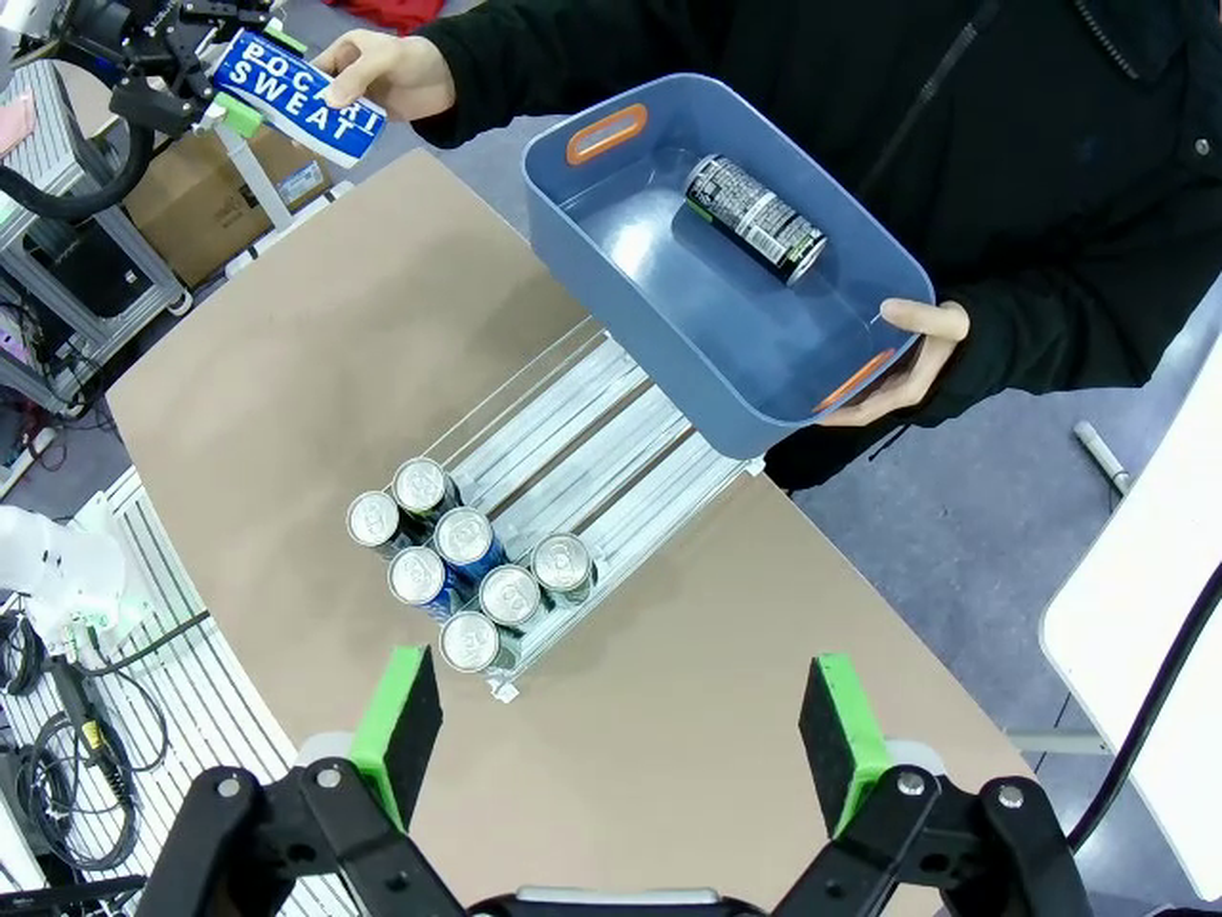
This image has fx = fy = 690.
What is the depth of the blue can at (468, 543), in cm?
60.5
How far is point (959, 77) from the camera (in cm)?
44.4
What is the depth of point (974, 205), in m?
0.509
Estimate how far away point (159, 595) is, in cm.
85.1
